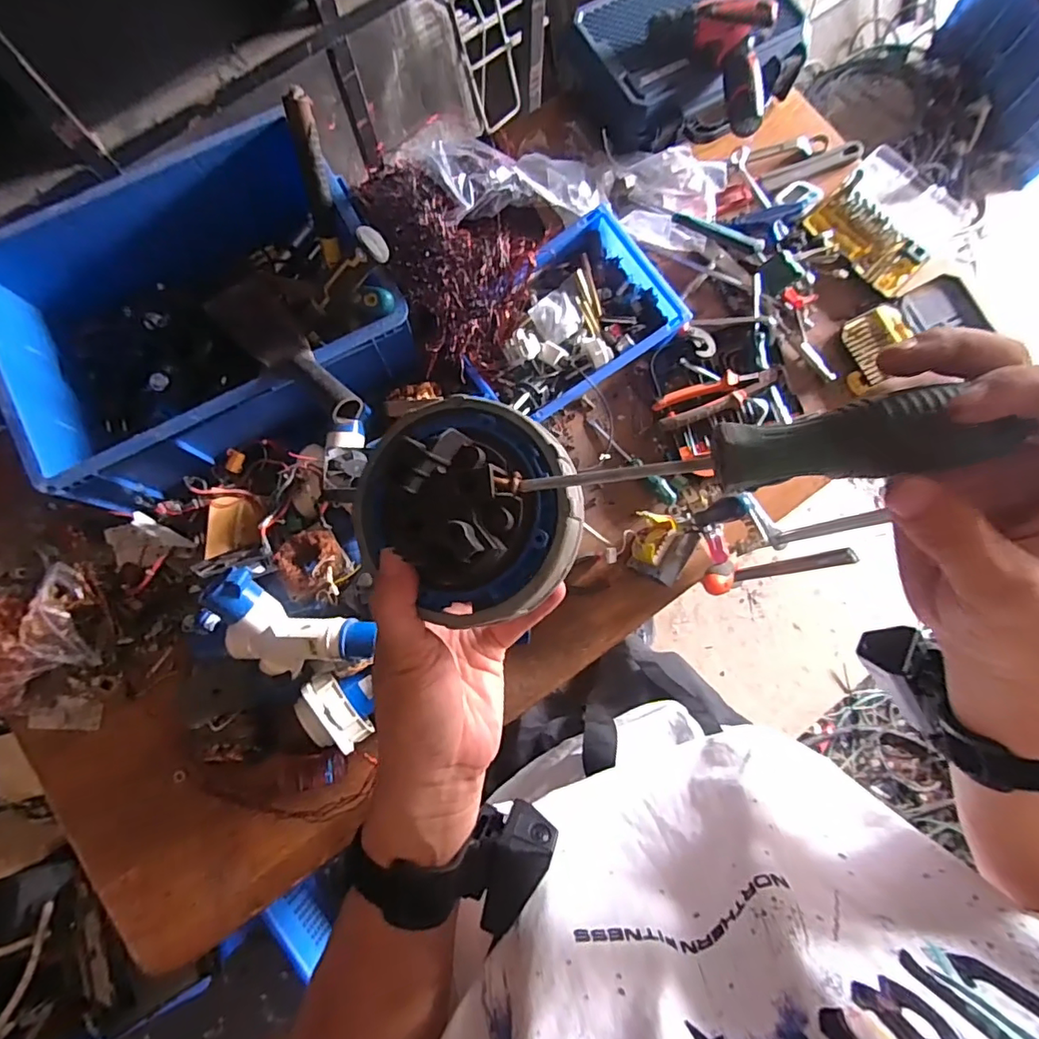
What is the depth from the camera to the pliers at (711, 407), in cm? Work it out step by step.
Opposite edges: (658, 420), (779, 374)
True size across the view: about 19.5 cm
Size in pixels = sqrt((779 - 658)^2 + (420 - 374)^2) = 129 px
Focal length: about 530 px
Depth = focal length * true size / size in pixels = 530 * 19.5 / 129 = 80.1 cm
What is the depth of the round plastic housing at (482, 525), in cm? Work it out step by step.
Opposite edges: (462, 394), (462, 629)
True size across the view: about 10.7 cm
Size in pixels = 629 - 394 = 235 px
Depth = focal length * true size / size in pixels = 530 * 10.7 / 235 = 24.1 cm
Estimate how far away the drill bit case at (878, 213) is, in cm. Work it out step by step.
Opposite edges: (860, 163), (967, 262)
True size across the view: about 24.9 cm
Size in pixels = sqrt((967 - 860)^2 + (262 - 163)^2) = 146 px
Depth = focal length * true size / size in pixels = 530 * 24.9 / 146 = 90.4 cm
